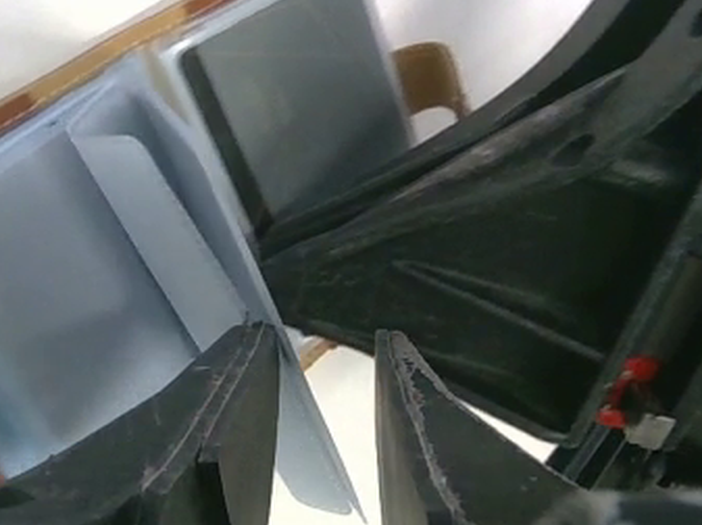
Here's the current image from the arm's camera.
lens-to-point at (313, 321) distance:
7.3 inches
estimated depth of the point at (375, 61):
8.5 inches
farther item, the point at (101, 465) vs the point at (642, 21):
the point at (642, 21)
